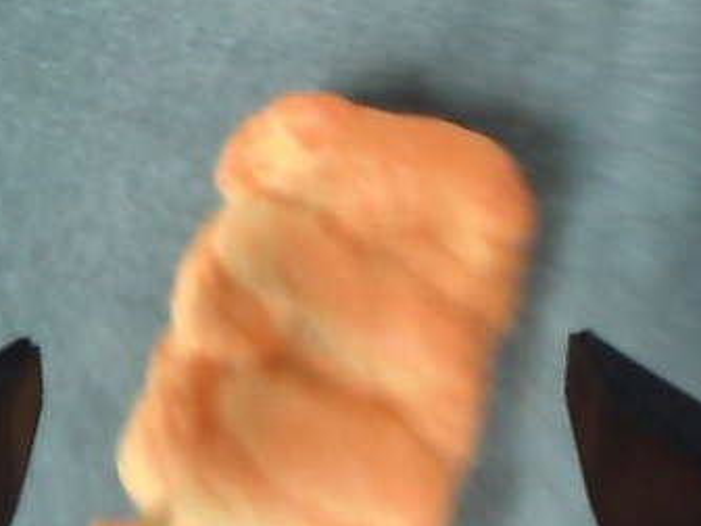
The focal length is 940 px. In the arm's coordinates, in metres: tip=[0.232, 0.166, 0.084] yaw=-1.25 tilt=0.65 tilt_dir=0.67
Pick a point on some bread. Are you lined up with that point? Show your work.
Bread: pixel (318, 364)
Going straight down, the gripper lands at: (350, 367)
Offset right in the image ≈ -0.005 m
Offset up in the image ≈ 0.001 m
Image right, in the arm's axes = (cos(yaw), sin(yaw)) = (cos(-1.25), sin(-1.25)) = (0.315, -0.949)
Image up, in the arm's axes = (-sin(yaw), cos(yaw)) = (0.949, 0.315)
Move = offset right × image right + offset up × image up = -0.005 × (0.315, -0.949) + 0.001 × (0.949, 0.315) = (-0.001, 0.005) m
New position = tip + move = (0.232, 0.166) + (-0.001, 0.005) = (0.231, 0.171) m
Length of the move = √((-0.001)² + 0.005²) = 0.005 m
Lined up (within 0.02 m)? 0.005 < 0.02, so yes
